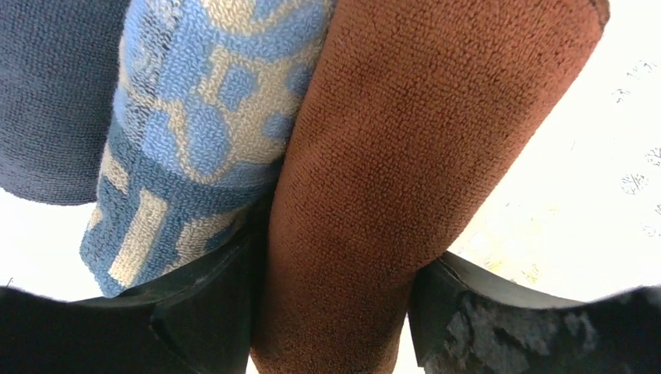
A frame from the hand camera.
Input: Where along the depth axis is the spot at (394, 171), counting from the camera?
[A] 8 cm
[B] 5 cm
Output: A
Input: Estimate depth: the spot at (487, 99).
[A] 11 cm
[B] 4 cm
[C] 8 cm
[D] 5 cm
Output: C
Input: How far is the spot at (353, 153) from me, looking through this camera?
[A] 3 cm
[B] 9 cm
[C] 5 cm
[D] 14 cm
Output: B
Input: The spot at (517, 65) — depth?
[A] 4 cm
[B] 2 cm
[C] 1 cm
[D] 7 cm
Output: D
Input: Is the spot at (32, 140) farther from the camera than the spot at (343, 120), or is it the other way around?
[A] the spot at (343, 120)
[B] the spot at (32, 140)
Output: B
